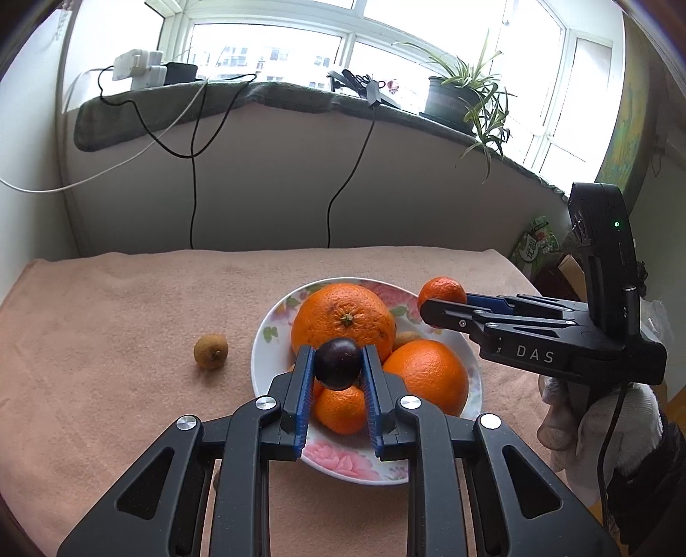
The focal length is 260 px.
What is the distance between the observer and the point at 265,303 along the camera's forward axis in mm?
239

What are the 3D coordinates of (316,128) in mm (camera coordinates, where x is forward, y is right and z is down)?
(347, -33, -237)

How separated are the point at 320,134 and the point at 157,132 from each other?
0.821 feet

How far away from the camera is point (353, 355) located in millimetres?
113

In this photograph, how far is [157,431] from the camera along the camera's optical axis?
0.128 m

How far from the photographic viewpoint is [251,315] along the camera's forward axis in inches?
8.85

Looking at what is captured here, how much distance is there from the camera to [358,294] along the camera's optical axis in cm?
18.0

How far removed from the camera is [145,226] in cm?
34.5

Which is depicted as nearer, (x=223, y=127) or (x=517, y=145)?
(x=223, y=127)

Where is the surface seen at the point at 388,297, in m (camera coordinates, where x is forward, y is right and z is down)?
(0.246, 0.048, 0.012)

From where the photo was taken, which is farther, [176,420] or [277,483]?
[277,483]

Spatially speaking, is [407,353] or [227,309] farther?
[227,309]

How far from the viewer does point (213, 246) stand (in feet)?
1.355

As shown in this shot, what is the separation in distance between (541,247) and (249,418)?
0.884m

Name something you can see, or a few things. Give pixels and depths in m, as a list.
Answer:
- small mandarin [341, 409]: 0.143 m
- dark plum [338, 363]: 0.110 m
- bowl [275, 317]: 0.194 m
- brown fruit [210, 351]: 0.168 m
- peach cloth [129, 321]: 0.180 m

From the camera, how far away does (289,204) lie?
41.5 centimetres

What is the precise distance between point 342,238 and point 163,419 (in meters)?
0.425

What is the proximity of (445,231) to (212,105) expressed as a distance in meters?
0.543
